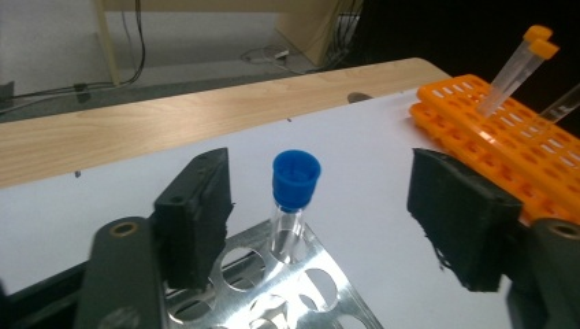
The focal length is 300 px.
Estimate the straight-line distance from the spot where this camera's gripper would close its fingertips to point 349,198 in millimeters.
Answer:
162

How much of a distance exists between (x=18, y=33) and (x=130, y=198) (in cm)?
195.6

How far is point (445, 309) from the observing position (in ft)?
0.692

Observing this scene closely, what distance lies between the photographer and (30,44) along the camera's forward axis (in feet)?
4.863

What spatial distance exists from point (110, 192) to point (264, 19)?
2.286 metres

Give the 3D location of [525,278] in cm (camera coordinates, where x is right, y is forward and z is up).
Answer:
(5.2, 6.4, -2.5)

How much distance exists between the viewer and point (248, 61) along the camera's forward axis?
175.3cm

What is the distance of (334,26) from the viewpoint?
1.679 meters

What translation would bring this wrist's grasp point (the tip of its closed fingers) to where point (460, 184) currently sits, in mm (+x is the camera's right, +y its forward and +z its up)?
(36, -32, 1)

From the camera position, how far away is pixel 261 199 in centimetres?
24.4

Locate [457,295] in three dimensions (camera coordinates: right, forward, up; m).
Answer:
(0.127, 0.220, -0.099)

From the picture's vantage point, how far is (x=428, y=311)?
0.207m

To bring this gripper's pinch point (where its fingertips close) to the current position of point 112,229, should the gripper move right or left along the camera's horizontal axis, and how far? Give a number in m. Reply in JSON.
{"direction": "left", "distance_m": 0.051}

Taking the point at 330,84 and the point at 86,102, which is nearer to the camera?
the point at 330,84

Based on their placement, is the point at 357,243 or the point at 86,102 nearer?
the point at 357,243

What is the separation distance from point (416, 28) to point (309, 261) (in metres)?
1.339

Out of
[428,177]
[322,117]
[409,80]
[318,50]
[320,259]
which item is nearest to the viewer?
[428,177]

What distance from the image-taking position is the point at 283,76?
1709 mm

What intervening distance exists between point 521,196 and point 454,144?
80 mm

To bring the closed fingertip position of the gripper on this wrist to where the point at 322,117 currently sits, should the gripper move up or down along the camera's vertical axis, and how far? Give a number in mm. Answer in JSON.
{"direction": "up", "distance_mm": 60}

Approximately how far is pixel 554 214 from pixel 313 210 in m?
0.232

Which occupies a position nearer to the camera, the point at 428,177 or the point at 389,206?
the point at 428,177

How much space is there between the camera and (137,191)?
0.225 meters

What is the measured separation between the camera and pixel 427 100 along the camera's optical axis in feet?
1.108

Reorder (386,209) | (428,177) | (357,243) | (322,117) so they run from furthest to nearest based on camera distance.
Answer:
(322,117)
(386,209)
(357,243)
(428,177)

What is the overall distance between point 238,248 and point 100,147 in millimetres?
212

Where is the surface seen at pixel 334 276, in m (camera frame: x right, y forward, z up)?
(0.021, 0.133, -0.050)
